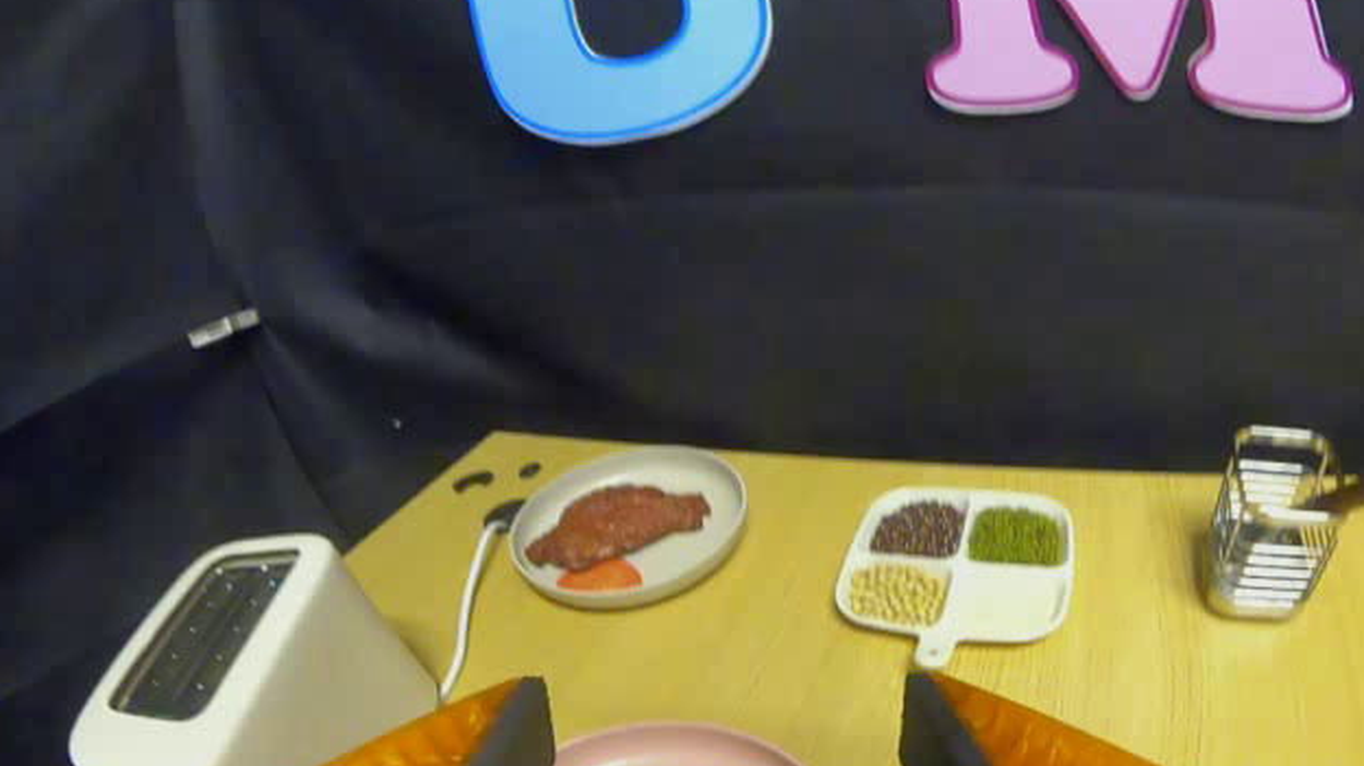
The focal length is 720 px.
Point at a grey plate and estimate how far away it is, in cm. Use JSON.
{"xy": [716, 472], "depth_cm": 59.2}
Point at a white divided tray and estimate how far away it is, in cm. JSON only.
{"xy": [956, 566], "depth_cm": 44.7}
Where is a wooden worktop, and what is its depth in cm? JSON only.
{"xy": [1284, 690], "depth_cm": 29.2}
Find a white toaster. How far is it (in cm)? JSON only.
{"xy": [245, 684], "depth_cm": 23.4}
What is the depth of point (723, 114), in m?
0.52
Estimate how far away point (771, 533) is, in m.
0.54
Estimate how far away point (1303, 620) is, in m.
0.33
